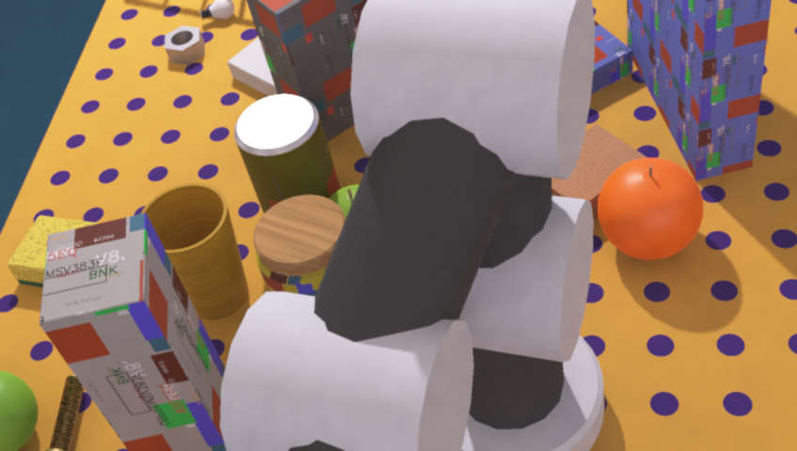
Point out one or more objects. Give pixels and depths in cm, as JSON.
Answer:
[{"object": "nut", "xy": [184, 45], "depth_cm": 114.7}, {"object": "box", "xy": [132, 335], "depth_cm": 68.3}]

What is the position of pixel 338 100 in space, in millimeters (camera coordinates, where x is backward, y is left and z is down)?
(-1017, 57, -119)

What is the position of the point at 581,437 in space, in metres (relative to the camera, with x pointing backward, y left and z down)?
(-0.750, -0.128, 0.149)

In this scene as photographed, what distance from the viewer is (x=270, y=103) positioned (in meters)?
0.92

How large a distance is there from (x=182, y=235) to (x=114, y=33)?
410 millimetres

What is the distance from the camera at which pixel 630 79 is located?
1.03 meters

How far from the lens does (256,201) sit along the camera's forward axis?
1.00 m

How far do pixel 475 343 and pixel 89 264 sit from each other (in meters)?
0.25

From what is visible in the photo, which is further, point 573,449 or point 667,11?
point 667,11

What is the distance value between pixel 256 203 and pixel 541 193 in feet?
1.44

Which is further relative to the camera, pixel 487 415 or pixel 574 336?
pixel 487 415

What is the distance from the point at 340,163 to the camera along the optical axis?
1.02m

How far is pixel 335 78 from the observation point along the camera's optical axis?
3.277 feet

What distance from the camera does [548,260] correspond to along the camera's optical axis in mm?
625

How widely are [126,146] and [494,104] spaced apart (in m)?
0.63

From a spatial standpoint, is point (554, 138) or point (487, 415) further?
point (487, 415)

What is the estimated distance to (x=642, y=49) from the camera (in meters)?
1.00

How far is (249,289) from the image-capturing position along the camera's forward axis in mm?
932
